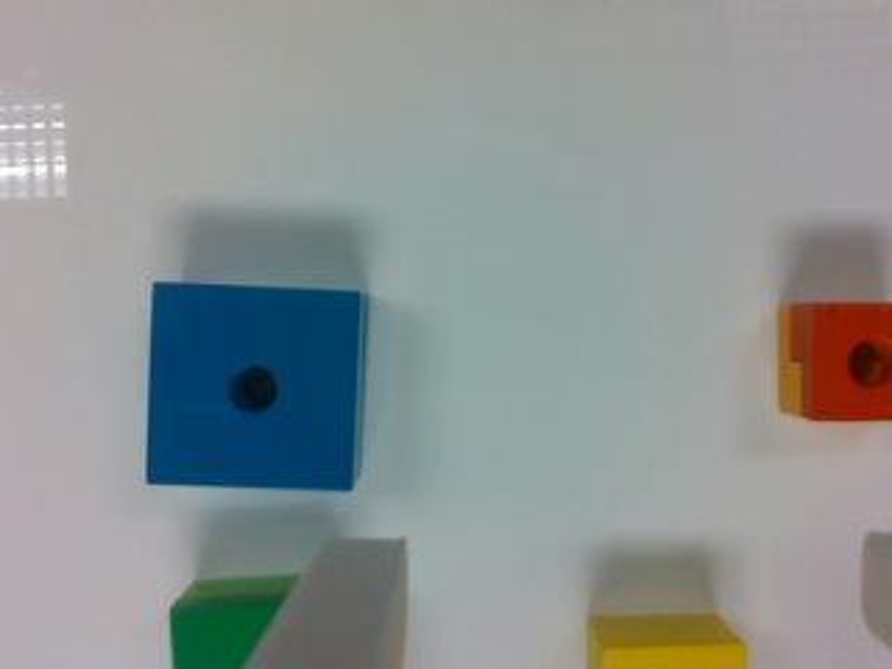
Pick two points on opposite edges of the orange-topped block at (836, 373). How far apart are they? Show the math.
True span ≈ 3.9 cm
Endpoints: (836, 305), (836, 419)
Span in the image = 419 − 305 = 114 px
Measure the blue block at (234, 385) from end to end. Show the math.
True span ≈ 7.1 cm
Endpoints: (152, 383), (361, 390)
Span in the image = √((361 − 152)² + (390 − 383)²) = 209 px
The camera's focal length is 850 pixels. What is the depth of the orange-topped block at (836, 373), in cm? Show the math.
Depth = focal length × true span / span in the image = 850 × 3.9 / 114 = 29.1 cm
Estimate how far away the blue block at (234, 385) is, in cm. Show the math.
Depth = focal length × true span / span in the image = 850 × 7.1 / 209 = 28.9 cm
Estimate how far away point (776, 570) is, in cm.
32.2
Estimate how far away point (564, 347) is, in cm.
31.9
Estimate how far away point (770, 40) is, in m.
0.316
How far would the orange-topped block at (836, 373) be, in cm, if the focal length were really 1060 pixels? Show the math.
Depth = focal length × true span / span in the image = 1060 × 3.9 / 114 = 36.3 cm
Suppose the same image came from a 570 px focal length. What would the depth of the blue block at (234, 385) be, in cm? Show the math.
Depth = focal length × true span / span in the image = 570 × 7.1 / 209 = 19.4 cm
